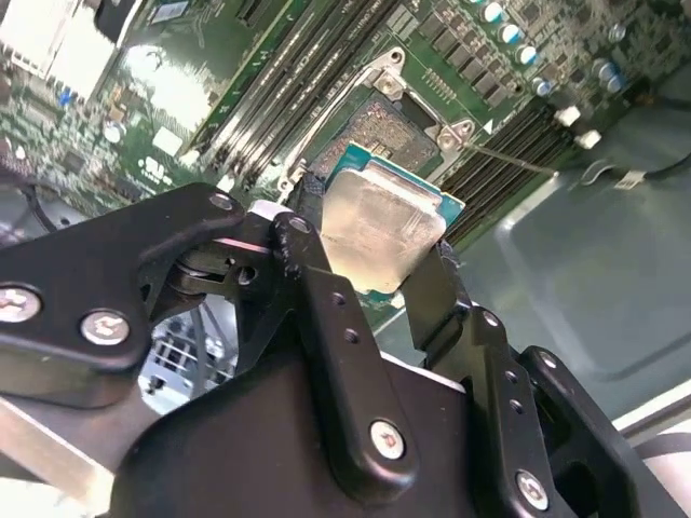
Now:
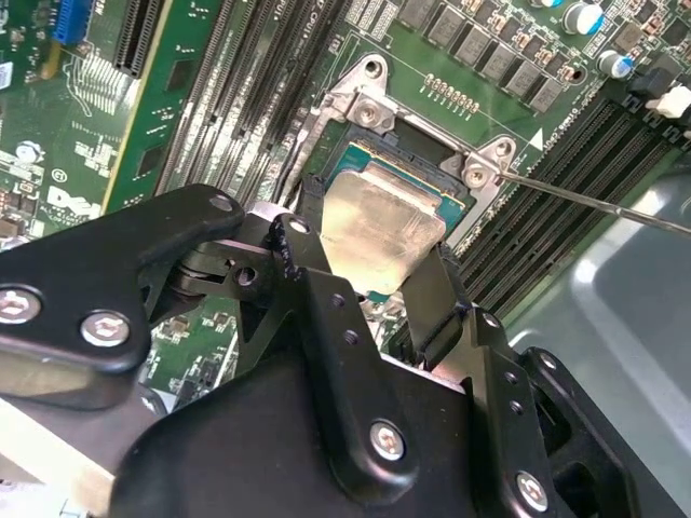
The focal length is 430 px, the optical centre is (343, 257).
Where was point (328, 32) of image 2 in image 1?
[374, 28]
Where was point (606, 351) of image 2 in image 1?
[509, 271]
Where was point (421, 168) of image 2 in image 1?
[412, 129]
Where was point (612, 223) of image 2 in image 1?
[528, 194]
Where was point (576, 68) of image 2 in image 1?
[518, 84]
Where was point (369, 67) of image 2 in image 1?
[394, 55]
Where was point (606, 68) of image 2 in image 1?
[534, 88]
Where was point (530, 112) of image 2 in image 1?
[487, 107]
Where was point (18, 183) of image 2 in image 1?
[134, 83]
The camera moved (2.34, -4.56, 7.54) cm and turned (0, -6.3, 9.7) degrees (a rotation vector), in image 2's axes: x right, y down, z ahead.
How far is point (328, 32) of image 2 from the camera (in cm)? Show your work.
In image 1: (374, 28)
Lens distortion: small
Without the rotation = (374, 28) rotated by (0, 6.3, -9.7) degrees = (382, 20)
Parallax in x = 382 - 328 = 54 px
Pixels from centre = 382 - 343 = 39 px
Depth = (focal length × move right - pixels from centre × move ahead) / parallax = (430 × 2.34 - 39 × 7.54) / 54 = (1006.2 - 294.06) / 54 = 712.14 / 54 = 13.2 cm
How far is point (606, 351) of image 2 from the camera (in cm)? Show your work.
In image 1: (509, 271)
Lens distortion: small
Without the rotation = (509, 271) rotated by (0, 6.3, -9.7) degrees = (566, 238)
Parallax in y = 238 - 351 = -113 px
Pixels from centre = 238 - 257 = -19 px
Depth = (focal length × move down - pixels from centre × move ahead) / parallax = (430 × (-4.56) - (-19) × 7.54) / (-113) = (-1960.8 - (-143.26)) / (-113) = -1817.54 / (-113) = 16.1 cm
